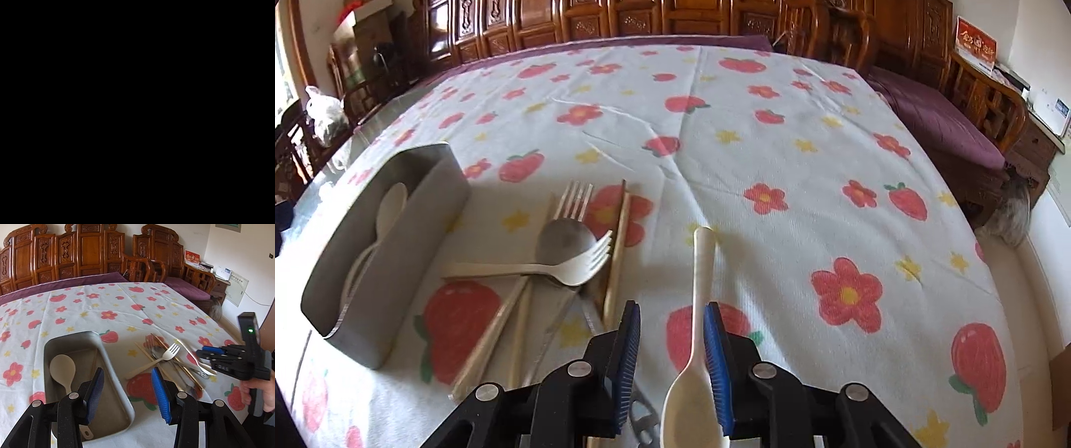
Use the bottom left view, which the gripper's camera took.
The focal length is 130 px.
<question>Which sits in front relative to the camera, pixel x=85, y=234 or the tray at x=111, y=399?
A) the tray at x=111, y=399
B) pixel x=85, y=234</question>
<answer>A</answer>
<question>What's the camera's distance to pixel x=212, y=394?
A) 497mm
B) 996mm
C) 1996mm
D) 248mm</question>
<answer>D</answer>
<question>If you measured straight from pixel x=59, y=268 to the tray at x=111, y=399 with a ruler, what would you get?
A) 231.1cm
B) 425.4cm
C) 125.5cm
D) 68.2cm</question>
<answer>C</answer>
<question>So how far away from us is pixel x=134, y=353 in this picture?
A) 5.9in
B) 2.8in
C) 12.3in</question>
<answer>C</answer>
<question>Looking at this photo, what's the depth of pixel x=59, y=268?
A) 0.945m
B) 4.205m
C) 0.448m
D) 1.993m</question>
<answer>A</answer>
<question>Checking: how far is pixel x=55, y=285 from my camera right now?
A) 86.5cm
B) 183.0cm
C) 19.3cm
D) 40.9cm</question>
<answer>A</answer>
